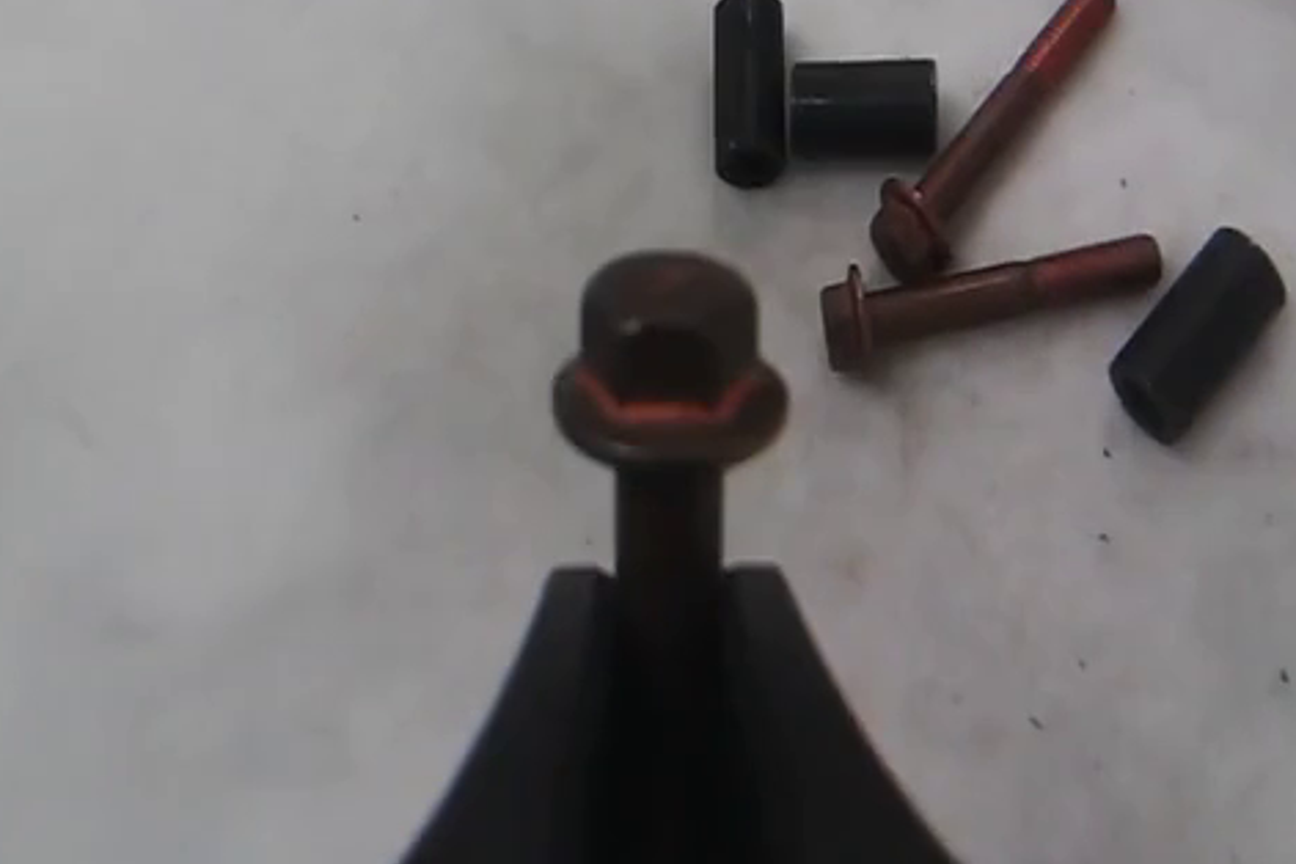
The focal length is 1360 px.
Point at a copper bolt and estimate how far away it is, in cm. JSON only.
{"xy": [862, 320], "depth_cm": 25.9}
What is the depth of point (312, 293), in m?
0.289
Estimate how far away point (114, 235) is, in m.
0.303
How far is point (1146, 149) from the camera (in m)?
0.271
